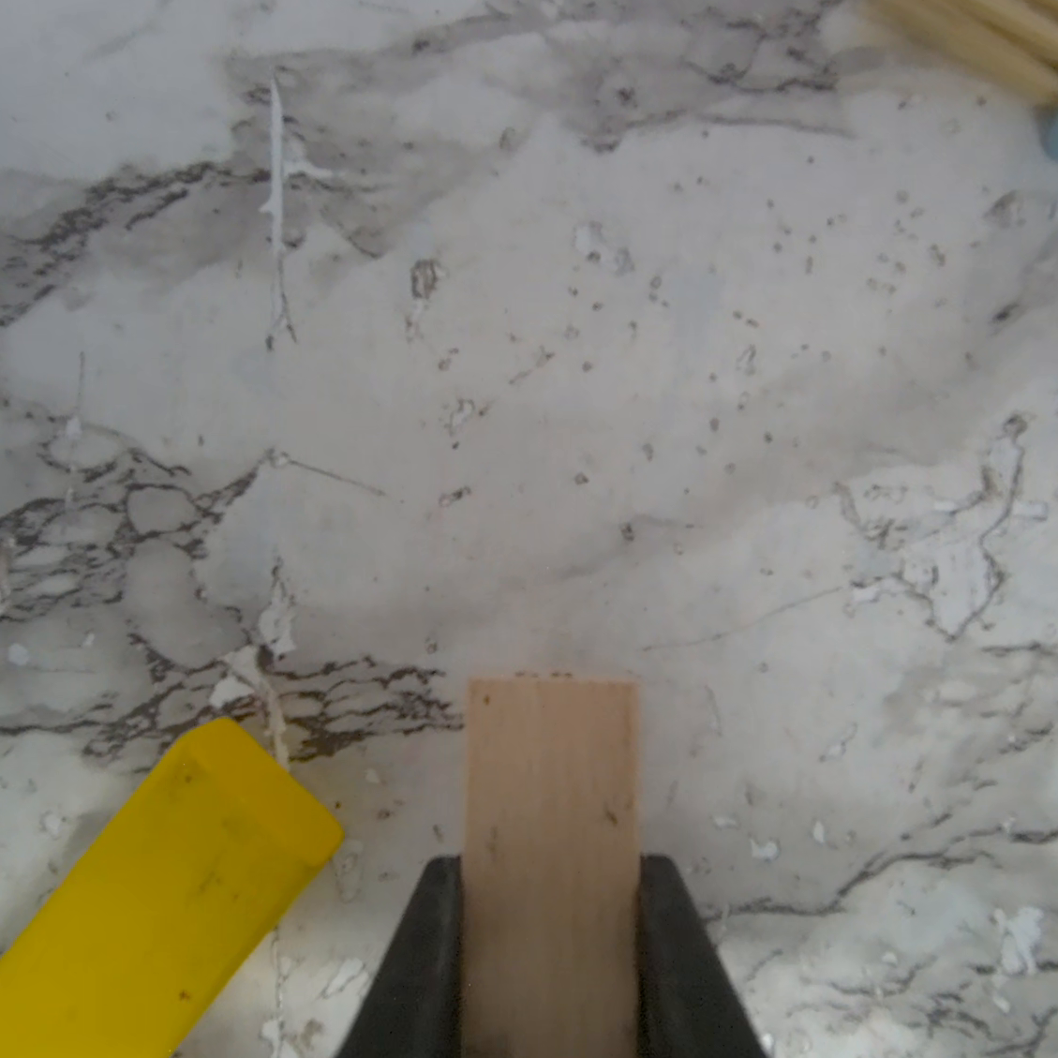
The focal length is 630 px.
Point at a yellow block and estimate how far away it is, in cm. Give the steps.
Location: (217, 841)
Edges: (57, 888), (205, 1008)
Apparent size = √((205 - 57)² + (1008 - 888)²) = 191 px
Actual size ≈ 2.9 cm
Distance = focal length × actual size / apparent size = 630 × 2.9 / 191 = 9.6 cm
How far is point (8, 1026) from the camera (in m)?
0.097
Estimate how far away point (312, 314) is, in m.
0.118
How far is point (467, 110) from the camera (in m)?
0.119
